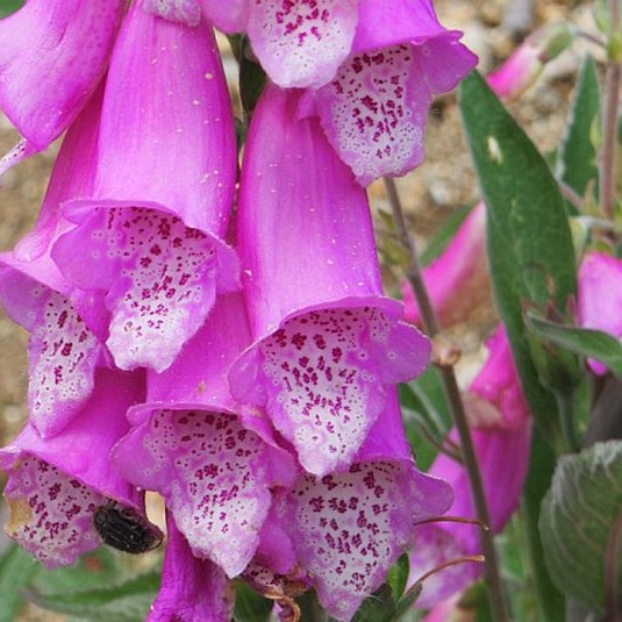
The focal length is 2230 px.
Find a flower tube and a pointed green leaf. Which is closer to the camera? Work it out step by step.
Flower tube: pixel (313, 292), depth ≈ 26.6 cm
Pointed green leaf: pixel (581, 133), depth ≈ 40.5 cm
Compare the depths: 26.6 < 40.5
Closer: flower tube
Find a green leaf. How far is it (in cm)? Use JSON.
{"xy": [520, 233], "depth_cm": 35.8}
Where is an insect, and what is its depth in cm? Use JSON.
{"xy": [126, 529], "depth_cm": 27.9}
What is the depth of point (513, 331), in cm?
35.4
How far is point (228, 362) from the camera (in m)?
0.27
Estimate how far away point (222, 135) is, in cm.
27.5
